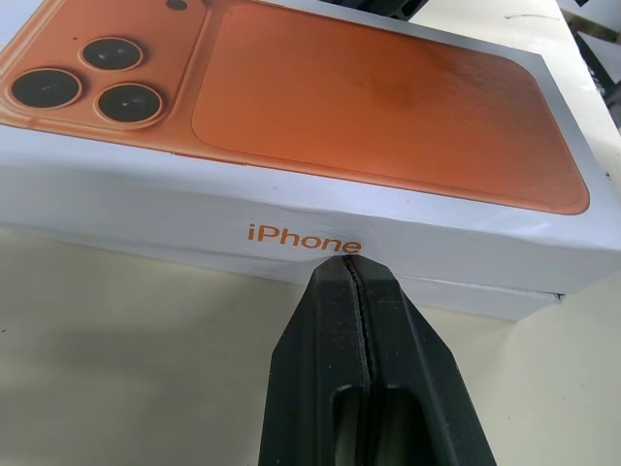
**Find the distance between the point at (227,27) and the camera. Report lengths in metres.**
0.11

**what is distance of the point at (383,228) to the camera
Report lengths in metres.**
0.09

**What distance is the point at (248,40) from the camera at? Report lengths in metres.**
0.11

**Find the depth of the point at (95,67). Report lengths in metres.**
0.10

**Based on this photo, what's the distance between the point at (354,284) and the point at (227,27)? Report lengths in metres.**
0.09

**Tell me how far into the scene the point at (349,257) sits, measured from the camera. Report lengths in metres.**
0.09

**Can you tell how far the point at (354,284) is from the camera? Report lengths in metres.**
0.08

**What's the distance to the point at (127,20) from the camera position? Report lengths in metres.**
0.11

